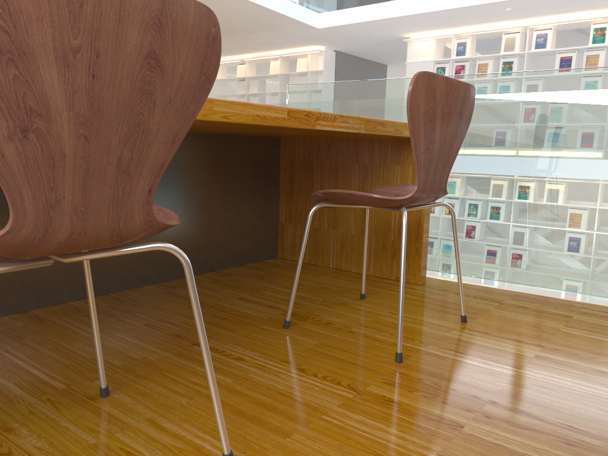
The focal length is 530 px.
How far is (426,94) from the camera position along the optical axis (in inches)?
48.9

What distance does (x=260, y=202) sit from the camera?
233 centimetres

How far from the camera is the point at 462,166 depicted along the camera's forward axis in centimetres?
202

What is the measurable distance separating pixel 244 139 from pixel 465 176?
0.91 meters

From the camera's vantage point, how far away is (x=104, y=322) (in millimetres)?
1501

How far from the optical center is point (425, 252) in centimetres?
202

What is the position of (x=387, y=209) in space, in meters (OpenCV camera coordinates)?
(0.23, -0.05, 1.47)

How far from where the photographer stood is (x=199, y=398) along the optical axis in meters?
1.06

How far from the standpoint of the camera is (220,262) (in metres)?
2.18

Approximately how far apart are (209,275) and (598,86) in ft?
5.05

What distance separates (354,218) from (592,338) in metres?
0.99

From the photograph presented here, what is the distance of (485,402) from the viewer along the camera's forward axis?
3.54 ft

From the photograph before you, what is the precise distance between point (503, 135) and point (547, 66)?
8.42m

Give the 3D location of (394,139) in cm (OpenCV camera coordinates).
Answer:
(35, -34, 203)

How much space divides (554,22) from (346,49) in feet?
12.1

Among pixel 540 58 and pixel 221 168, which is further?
pixel 540 58

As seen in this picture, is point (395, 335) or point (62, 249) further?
point (395, 335)

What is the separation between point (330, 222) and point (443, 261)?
0.50 metres

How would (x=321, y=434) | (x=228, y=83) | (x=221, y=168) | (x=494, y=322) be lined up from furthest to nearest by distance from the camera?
(x=228, y=83) > (x=221, y=168) > (x=494, y=322) > (x=321, y=434)

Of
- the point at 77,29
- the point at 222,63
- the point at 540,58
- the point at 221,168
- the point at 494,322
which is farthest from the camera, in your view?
the point at 222,63

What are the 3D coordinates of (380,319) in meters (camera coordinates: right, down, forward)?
(0.23, 0.28, 1.60)

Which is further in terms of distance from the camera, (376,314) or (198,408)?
(376,314)

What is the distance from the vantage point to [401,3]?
710 centimetres
